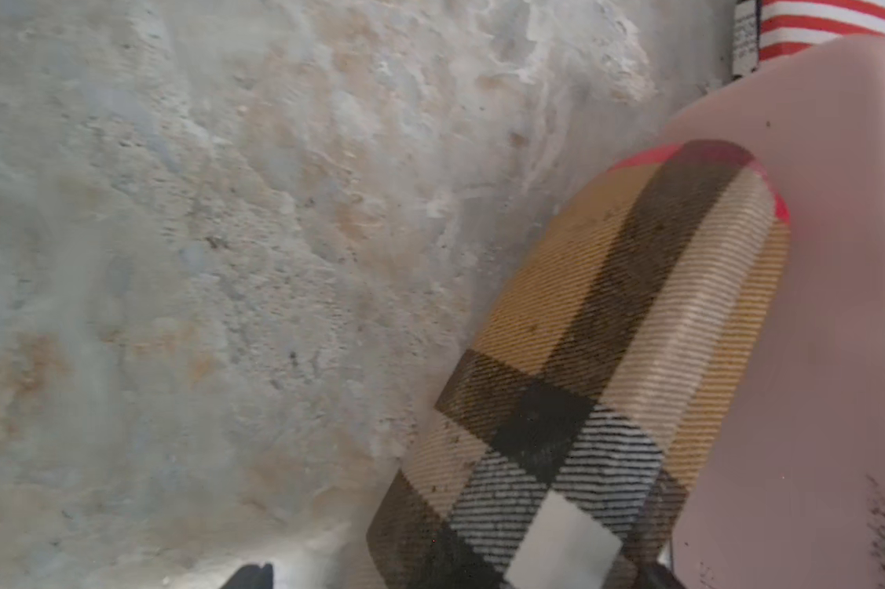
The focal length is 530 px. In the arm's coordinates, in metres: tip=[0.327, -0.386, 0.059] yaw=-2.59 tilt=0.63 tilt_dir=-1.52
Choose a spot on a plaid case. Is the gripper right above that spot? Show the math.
Plaid case: pixel (565, 439)
Where the gripper would land: (443, 581)
Offset right in the image ≈ 0.018 m
Offset up in the image ≈ 0.024 m
Image right, in the arm's axes = (cos(yaw), sin(yaw)) = (cos(-2.59), sin(-2.59)) = (-0.852, -0.524)
Image up, in the arm's axes = (-sin(yaw), cos(yaw)) = (0.524, -0.852)
Move = offset right × image right + offset up × image up = 0.018 × (-0.852, -0.524) + 0.024 × (0.524, -0.852) = (-0.003, -0.030) m
Target = tip + move = (0.327, -0.386) + (-0.003, -0.030) = (0.324, -0.416) m
Length of the move = √((-0.003)² + (-0.030)²) = 0.030 m
Lined up (within 0.02 m)? 0.030 ≥ 0.02, so no
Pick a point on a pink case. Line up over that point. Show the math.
Pink case: pixel (868, 358)
Where the gripper would land: (443, 581)
Offset right in the image ≈ 0.087 m
Offset up in the image ≈ 0.036 m
Image right, in the arm's axes = (cos(yaw), sin(yaw)) = (cos(-2.59), sin(-2.59)) = (-0.852, -0.524)
Image up, in the arm's axes = (-sin(yaw), cos(yaw)) = (0.524, -0.852)
Move = offset right × image right + offset up × image up = 0.087 × (-0.852, -0.524) + 0.036 × (0.524, -0.852) = (-0.055, -0.076) m
Target = tip + move = (0.327, -0.386) + (-0.055, -0.076) = (0.272, -0.462) m
Length of the move = √((-0.055)² + (-0.076)²) = 0.094 m
Lined up to begin with (within 0.02 m)? 0.094 ≥ 0.02, so no
